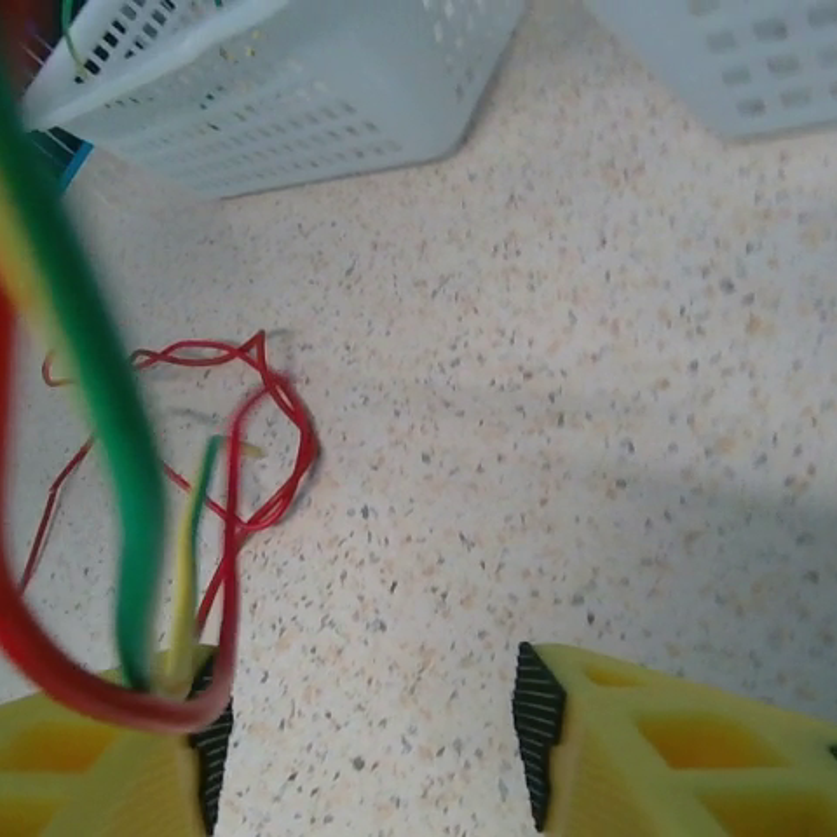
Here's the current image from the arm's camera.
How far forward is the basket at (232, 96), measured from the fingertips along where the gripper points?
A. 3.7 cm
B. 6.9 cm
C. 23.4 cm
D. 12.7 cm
C
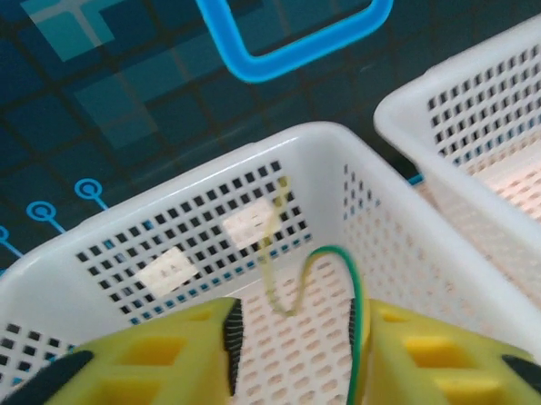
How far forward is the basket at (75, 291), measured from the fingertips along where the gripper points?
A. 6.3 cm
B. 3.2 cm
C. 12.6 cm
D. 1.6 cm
C
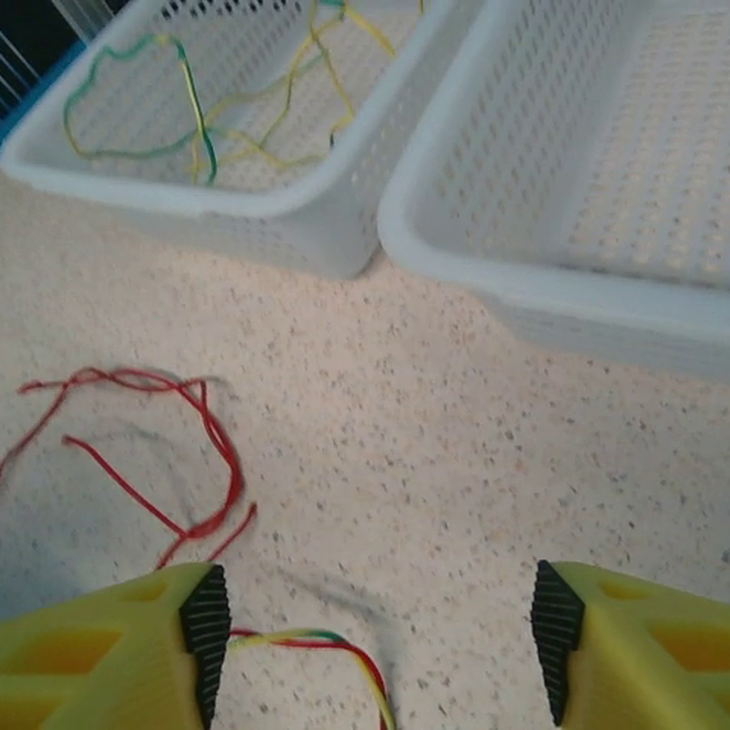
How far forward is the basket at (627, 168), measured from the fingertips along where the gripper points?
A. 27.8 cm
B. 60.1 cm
A
